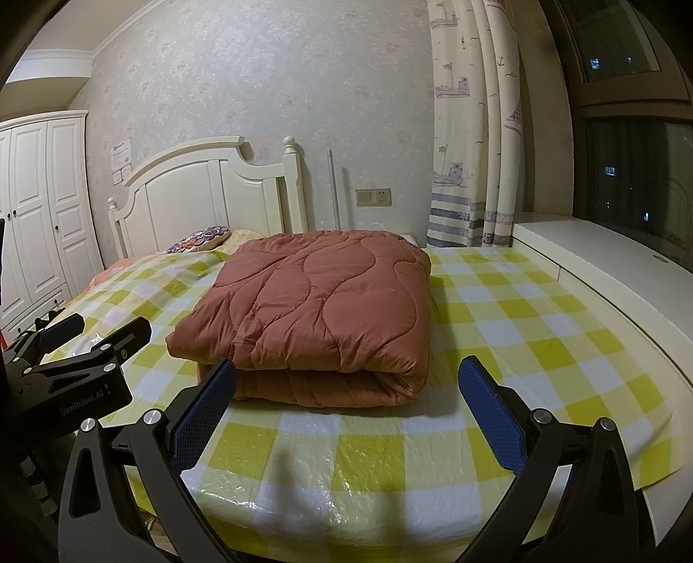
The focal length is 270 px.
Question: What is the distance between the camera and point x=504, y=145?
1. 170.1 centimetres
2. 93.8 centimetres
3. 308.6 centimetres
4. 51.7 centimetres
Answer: 4

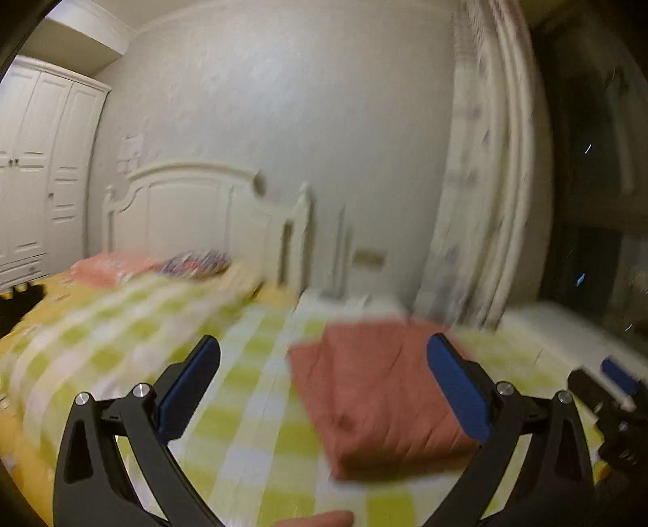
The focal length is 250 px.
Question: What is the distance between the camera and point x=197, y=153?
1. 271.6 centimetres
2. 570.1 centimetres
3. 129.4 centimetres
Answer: 3

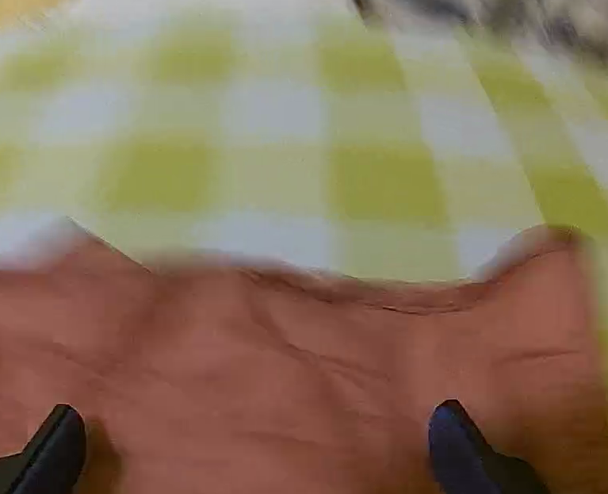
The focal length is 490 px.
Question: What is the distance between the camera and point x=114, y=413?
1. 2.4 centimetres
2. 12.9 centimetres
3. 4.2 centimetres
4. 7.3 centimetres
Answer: 2

